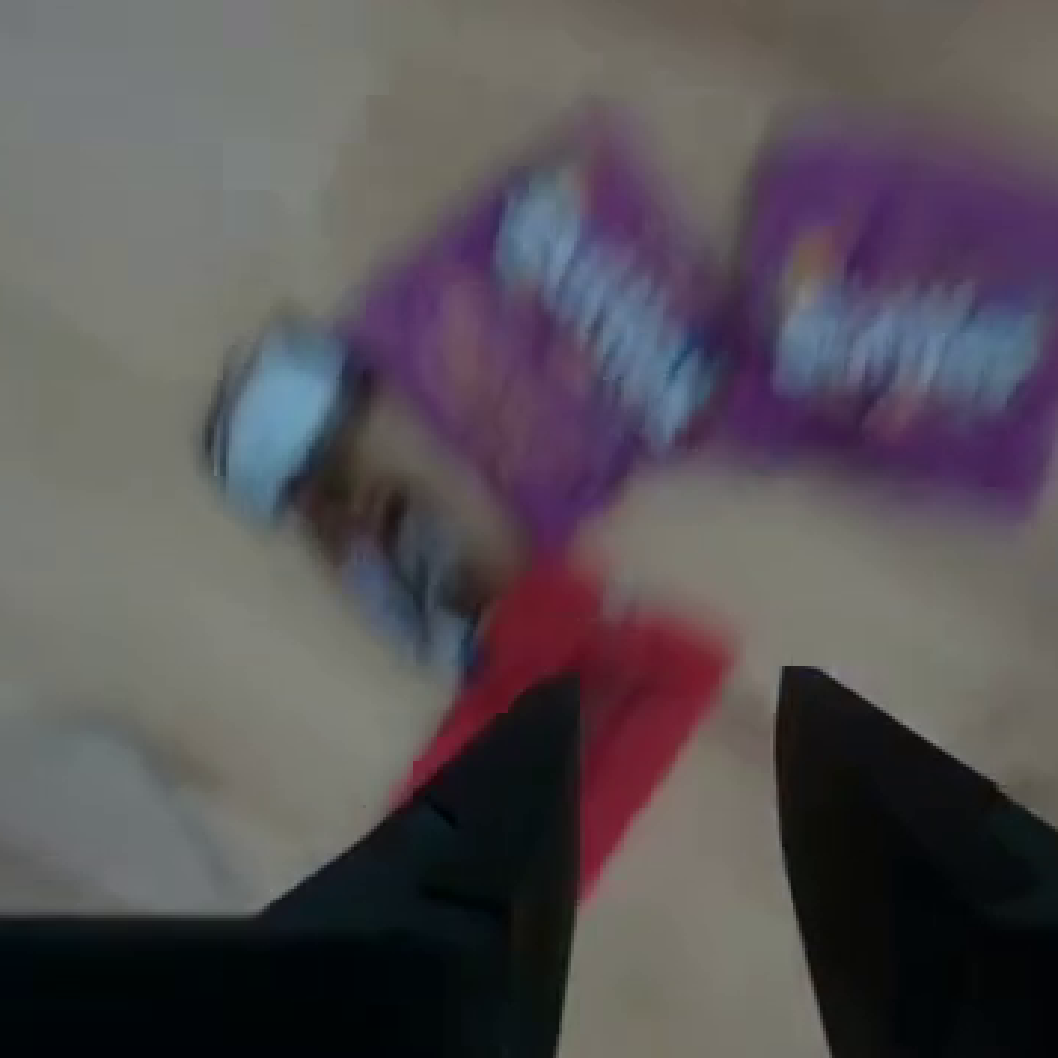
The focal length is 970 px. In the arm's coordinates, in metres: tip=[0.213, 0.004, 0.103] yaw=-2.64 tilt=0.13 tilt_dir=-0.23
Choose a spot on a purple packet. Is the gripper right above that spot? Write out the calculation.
Purple packet: pixel (533, 328)
Spot straight below the gripper: (660, 485)
Gap right in the image ≈ -0.028 m
Gap up in the image ≈ 0.035 m
Image right, in the arm's axes = (cos(yaw), sin(yaw)) = (cos(-2.64), sin(-2.64)) = (-0.877, -0.481)
Image up, in the arm's axes = (-sin(yaw), cos(yaw)) = (0.481, -0.877)
Move = gap right × image right + gap up × image up = -0.028 × (-0.877, -0.481) + 0.035 × (0.481, -0.877) = (0.041, -0.017) m
Goal = tip + move = (0.213, 0.004) + (0.041, -0.017) = (0.254, -0.013) m
Distance to move = √(0.041² + (-0.017)²) = 0.044 m
Lined up (within 0.02 m)? 0.044 ≥ 0.02, so no
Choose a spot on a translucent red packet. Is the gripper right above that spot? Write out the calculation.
Translucent red packet: pixel (646, 658)
Spot straight below the gripper: (660, 485)
Gap right in the image ≈ -0.002 m
Gap up in the image ≈ -0.041 m
Image right, in the arm's axes = (cos(yaw), sin(yaw)) = (cos(-2.64), sin(-2.64)) = (-0.877, -0.481)
Image up, in the arm's axes = (-sin(yaw), cos(yaw)) = (0.481, -0.877)
Move = gap right × image right + gap up × image up = -0.002 × (-0.877, -0.481) + (-0.041) × (0.481, -0.877) = (-0.018, 0.037) m
Goal = tip + move = (0.213, 0.004) + (-0.018, 0.037) = (0.195, 0.041) m
Distance to move = √((-0.018)² + 0.037²) = 0.041 m
Lined up (within 0.02 m)? 0.041 ≥ 0.02, so no
